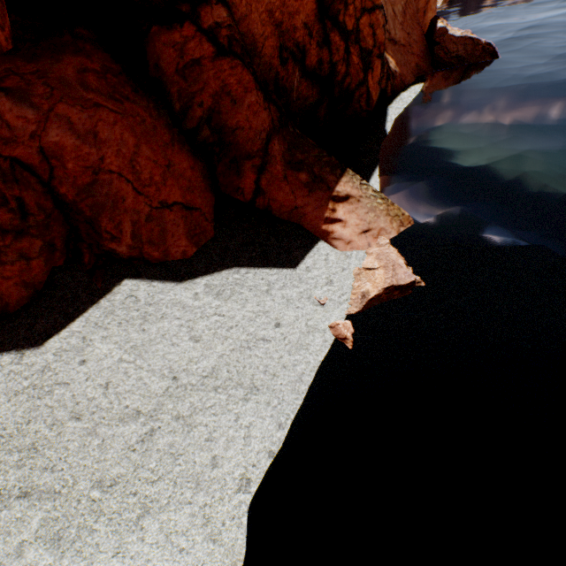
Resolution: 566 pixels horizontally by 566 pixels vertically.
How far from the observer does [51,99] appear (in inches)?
325

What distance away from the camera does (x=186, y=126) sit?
1059cm

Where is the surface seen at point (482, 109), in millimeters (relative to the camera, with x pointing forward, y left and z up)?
(16781, -11826, 10305)

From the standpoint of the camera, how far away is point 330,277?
9.58 metres

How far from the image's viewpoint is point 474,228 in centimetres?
1038

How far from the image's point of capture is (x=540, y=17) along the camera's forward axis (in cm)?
2841

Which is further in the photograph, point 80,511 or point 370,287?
point 370,287

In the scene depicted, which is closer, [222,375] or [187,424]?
[187,424]

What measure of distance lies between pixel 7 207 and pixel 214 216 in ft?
18.0

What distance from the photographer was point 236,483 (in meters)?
6.20

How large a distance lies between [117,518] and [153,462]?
1052mm

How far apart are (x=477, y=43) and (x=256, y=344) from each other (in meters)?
29.1

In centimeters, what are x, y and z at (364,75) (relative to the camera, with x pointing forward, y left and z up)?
(1596, -461, 1170)

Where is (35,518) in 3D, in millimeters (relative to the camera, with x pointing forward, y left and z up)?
(5539, 4838, -4613)

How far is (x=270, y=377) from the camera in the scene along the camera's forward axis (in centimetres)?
756

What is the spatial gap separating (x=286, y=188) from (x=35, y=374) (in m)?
9.26

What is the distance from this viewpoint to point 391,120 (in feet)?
57.8

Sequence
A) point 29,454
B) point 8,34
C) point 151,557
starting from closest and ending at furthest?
point 151,557 < point 29,454 < point 8,34

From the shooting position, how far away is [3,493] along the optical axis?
573 cm

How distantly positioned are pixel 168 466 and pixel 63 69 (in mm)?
11889

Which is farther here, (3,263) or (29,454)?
(3,263)

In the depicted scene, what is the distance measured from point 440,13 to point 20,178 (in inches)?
2059

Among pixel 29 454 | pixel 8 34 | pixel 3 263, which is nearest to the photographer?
pixel 29 454
